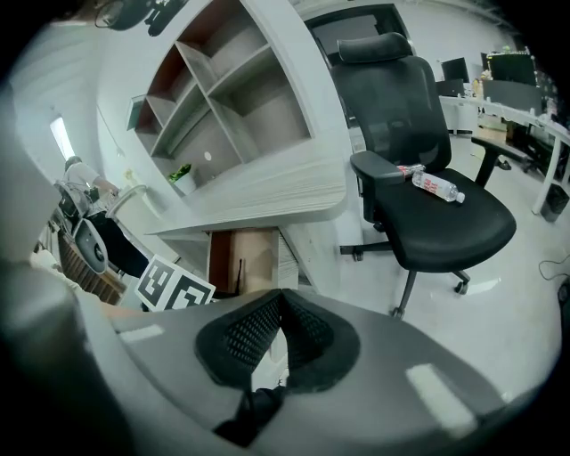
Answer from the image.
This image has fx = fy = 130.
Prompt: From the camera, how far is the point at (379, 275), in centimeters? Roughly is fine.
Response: ~63cm

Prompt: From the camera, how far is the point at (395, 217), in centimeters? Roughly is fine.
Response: ~33cm

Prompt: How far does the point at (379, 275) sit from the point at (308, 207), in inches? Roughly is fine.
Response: ~32in

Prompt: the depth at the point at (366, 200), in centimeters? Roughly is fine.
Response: ~41cm

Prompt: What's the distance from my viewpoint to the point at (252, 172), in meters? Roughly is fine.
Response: ~0.27m

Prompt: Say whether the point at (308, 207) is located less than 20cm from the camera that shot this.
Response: yes

